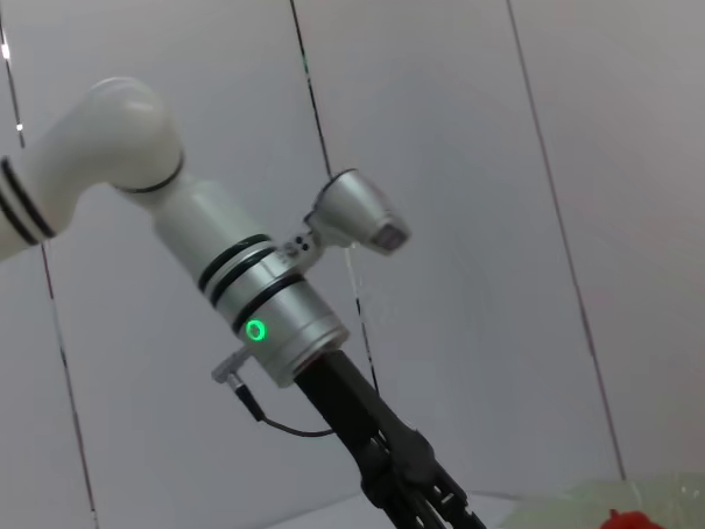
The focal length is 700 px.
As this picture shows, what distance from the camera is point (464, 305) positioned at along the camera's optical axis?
2.883 ft

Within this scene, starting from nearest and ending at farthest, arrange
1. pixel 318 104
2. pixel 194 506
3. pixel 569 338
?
pixel 569 338
pixel 194 506
pixel 318 104

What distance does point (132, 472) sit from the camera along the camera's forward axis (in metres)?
0.887

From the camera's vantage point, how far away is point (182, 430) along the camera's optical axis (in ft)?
3.020

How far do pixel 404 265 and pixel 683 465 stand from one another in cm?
44.1

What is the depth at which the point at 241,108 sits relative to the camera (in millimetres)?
1026

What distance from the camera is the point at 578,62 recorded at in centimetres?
69.6

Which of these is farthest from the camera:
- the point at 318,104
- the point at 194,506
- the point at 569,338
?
the point at 318,104

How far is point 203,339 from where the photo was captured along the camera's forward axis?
95.1 centimetres

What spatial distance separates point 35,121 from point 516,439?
2.314 ft

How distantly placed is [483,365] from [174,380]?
398 millimetres

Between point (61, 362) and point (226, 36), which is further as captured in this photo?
point (226, 36)

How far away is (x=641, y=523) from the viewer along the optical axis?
0.505 m

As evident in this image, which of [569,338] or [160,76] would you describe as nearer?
[569,338]

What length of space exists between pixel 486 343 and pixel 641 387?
0.211 meters

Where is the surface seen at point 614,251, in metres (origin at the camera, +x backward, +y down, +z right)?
(-0.683, -0.013, 0.254)

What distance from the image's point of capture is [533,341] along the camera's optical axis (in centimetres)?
78.7

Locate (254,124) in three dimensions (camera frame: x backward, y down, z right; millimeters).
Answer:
(-1030, -204, -142)

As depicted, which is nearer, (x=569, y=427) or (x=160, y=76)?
(x=569, y=427)

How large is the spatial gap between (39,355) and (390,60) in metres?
0.580

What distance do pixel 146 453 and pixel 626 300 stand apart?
60.2cm

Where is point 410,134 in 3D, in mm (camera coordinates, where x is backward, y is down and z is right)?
(-933, -172, 77)

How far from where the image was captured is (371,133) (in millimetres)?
1006
